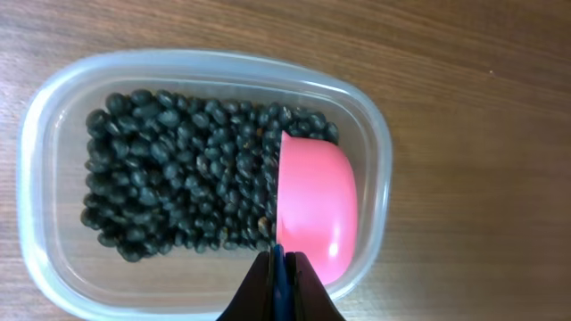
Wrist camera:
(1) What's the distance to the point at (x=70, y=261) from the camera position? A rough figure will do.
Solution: 0.18 m
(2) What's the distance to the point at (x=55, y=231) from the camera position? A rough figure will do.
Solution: 0.18 m
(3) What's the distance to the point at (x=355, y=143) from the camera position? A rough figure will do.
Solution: 0.22 m
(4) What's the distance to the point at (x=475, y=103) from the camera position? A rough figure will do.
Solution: 0.25 m
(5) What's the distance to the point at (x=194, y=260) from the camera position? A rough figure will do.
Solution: 0.20 m
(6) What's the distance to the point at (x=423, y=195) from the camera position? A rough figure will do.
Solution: 0.25 m
